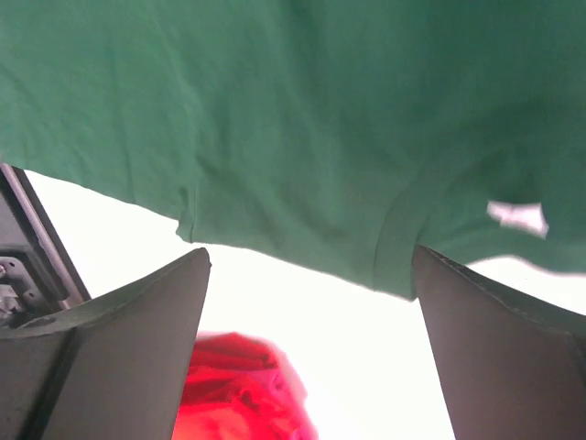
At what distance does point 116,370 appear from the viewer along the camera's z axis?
81mm

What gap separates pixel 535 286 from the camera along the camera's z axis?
21.2cm

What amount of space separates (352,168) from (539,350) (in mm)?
139

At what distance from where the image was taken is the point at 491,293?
89 mm

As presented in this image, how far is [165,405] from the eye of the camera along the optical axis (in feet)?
0.36

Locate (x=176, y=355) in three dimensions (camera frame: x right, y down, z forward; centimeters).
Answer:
(-3.8, 4.4, 11.5)

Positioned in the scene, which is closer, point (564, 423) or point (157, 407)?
point (564, 423)

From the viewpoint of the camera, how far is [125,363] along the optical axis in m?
0.09

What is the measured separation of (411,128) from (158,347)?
155 millimetres

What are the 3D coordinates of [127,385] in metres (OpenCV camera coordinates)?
(-0.041, 0.040, 0.086)

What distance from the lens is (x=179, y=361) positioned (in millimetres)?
119

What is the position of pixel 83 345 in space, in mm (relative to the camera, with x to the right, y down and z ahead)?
(-41, 24, 69)

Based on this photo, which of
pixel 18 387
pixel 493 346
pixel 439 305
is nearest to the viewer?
pixel 18 387

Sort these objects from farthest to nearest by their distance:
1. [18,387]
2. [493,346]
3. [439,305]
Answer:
[439,305]
[493,346]
[18,387]

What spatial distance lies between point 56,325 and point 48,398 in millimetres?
13

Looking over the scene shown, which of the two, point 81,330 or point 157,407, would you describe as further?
point 157,407

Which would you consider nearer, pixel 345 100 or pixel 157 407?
pixel 157 407

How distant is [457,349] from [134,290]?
97mm

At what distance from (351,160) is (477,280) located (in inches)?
4.37

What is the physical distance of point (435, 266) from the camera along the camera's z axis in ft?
0.41

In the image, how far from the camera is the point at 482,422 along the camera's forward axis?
92 millimetres

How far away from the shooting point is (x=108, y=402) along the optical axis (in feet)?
0.26
